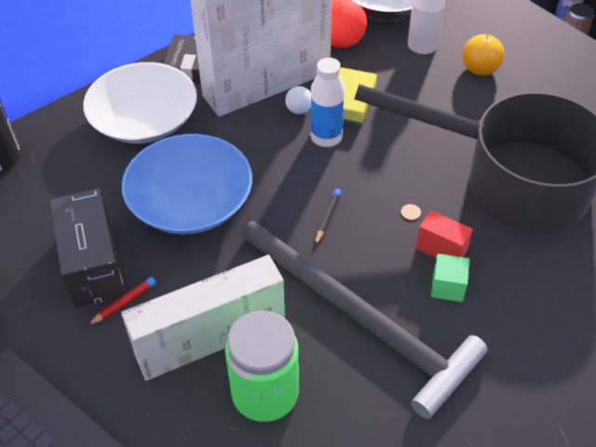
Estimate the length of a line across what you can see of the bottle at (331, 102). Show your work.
True size ≈ 4.3 cm
Opposite edges: (311, 102), (343, 102)
Size in the image = 343 - 311 = 32 px
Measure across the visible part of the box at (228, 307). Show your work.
True size ≈ 17.7 cm
Opposite edges: (132, 346), (283, 286)
Size in the image = √((283 - 132)² + (346 - 286)²) = 162 px
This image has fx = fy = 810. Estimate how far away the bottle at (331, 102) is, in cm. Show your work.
Distance = focal length · true size / size in the image = 810 · 4.3 / 32 = 108.8 cm
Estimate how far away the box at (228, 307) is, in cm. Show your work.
Distance = focal length · true size / size in the image = 810 · 17.7 / 162 = 88.5 cm
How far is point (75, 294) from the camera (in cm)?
96.9
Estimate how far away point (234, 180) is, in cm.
109.3
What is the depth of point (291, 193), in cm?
110.4
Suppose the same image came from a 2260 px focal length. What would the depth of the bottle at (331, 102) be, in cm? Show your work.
Distance = focal length · true size / size in the image = 2260 · 4.3 / 32 = 303.7 cm
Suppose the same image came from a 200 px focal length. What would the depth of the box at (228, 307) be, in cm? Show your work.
Distance = focal length · true size / size in the image = 200 · 17.7 / 162 = 21.9 cm
